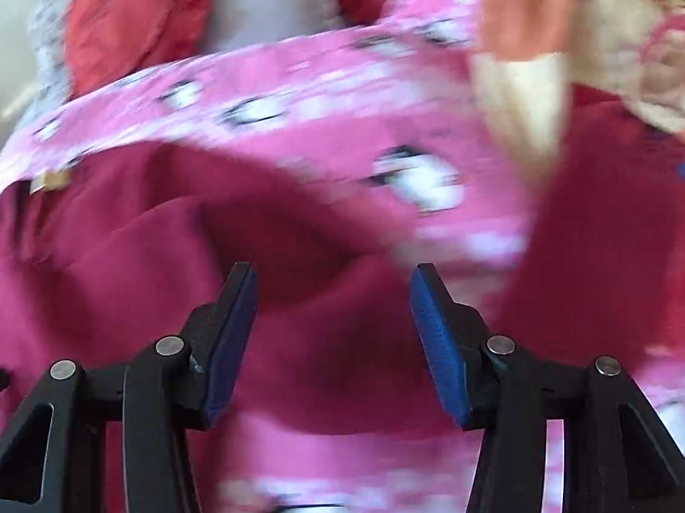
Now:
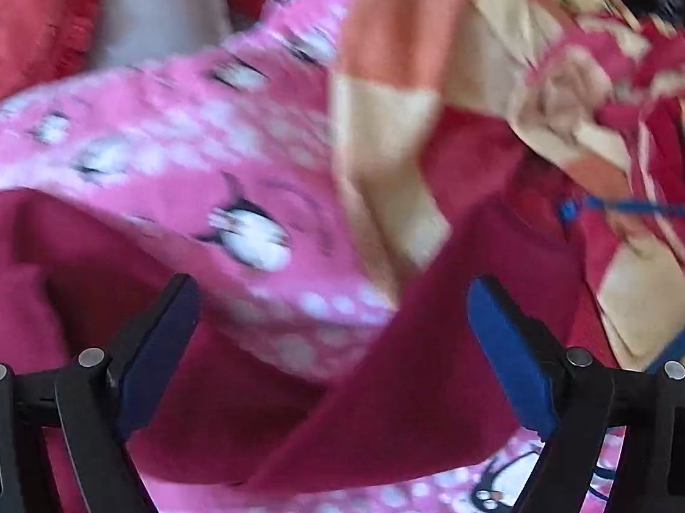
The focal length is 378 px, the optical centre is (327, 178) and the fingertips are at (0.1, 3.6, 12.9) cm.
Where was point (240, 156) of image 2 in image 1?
[404, 108]
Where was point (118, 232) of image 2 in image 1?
[272, 177]
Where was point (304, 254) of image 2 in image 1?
[475, 196]
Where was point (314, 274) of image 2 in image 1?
[484, 215]
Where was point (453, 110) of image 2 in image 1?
[580, 87]
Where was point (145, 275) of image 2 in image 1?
[305, 216]
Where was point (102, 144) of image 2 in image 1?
[246, 102]
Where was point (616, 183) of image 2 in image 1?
out of view
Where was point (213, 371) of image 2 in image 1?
[374, 313]
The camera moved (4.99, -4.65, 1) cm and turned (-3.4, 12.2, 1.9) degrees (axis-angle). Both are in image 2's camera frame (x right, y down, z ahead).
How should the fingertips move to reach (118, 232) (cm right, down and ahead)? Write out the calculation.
In image 1: (272, 177)
Lens distortion: too large to triangulate
Depth ≈ 20.2 cm
Right of the camera ≈ -12.7 cm
Down from the camera ≈ 3.3 cm
From the fingertips = (right, down, depth) − fingertips = (-12.7, 3.3, 20.2) − (0.1, 3.6, 12.9) = (-12.8, -0.3, 7.3) cm
Between the fingers? no
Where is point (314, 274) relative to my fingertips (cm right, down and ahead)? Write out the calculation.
In image 1: (484, 215)
Lens distortion: small
Without the rotation = (484, 215) rotated by (3.4, -12.2, -1.9) degrees = (396, 187)
Shift in y = 187 − 274 = -87 px
Pixels from centre = 187 − 178 = 9 px
Depth = (focal length × move down − pixels from centre × move ahead) ÷ shift = (378 × (-4.65) − 9 × 1) ÷ (-87) = (-1757.7 − 9) ÷ (-87) = -1766.7 ÷ (-87) = 20.3 cm
Right of the camera = (x − centre x) × depth ÷ focal length = (314 − 327) × 20.3 ÷ 378 = -0.7 cm
Down from the camera = (y − centre y) × depth ÷ focal length = (274 − 178) × 20.3 ÷ 378 = 5.2 cm
From the fingertips = (right, down, depth) − fingertips = (-0.7, 5.2, 20.3) − (0.1, 3.6, 12.9) = (-0.8, 1.6, 7.4) cm
Between the fingers? no
